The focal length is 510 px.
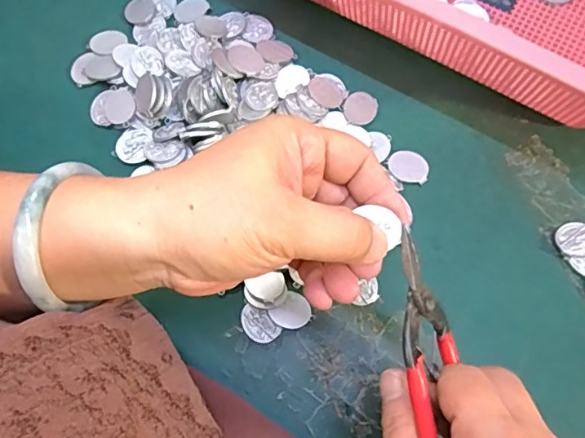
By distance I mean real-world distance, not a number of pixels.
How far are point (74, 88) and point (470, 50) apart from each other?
0.853 ft

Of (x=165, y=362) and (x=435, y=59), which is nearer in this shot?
(x=165, y=362)

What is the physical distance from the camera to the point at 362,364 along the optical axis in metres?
0.294

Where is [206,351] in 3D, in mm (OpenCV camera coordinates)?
(-50, 77, 298)

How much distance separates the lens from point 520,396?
21.8 centimetres

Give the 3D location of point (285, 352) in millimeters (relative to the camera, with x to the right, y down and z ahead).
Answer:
(-4, 77, 296)

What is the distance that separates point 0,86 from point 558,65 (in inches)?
13.61

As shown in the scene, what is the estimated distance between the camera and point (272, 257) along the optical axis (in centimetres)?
19.5

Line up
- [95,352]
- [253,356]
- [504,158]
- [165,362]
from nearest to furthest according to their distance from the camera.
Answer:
[95,352] → [165,362] → [253,356] → [504,158]

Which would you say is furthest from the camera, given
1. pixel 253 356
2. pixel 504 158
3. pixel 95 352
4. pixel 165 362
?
pixel 504 158

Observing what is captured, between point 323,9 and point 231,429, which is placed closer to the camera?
point 231,429

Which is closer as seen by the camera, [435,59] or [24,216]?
[24,216]

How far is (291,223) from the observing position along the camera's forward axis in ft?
0.625

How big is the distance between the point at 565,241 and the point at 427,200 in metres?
0.084

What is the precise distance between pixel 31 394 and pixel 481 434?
0.515 feet

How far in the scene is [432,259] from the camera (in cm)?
31.3

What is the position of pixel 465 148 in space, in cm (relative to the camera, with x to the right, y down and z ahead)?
(11.2, -4.6, 33.3)

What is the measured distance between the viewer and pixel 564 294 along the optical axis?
0.303 metres

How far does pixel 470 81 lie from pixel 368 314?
17.1cm

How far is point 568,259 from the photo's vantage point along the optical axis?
30.7 centimetres

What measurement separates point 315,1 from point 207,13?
0.250 feet

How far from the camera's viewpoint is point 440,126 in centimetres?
33.8

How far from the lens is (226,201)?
19.0cm
